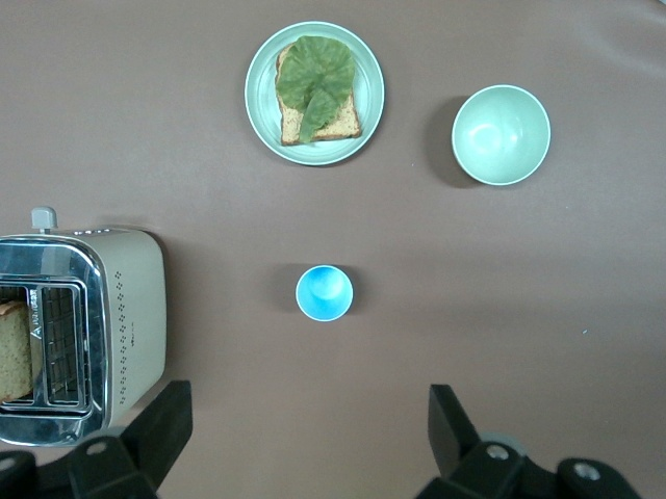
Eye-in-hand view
Operator: Teleop here, how wide is the light-blue cup at (325,290) so I can set the jaws, in cm? A rough figure will do. Number only.
Robot: 8
Operator: Check whether the width of the pale green bowl is under 30 centimeters. Answer yes or no.
Robot: yes
Operator: From this vantage point, how far off is the pale green bowl, in cm? A rough figure will do. Number only.
Robot: 59
Operator: Could you work out the distance between the light-blue cup at (325,290) and the pale green bowl at (501,135), in cm? A rough figure will do. Number only.
Robot: 35
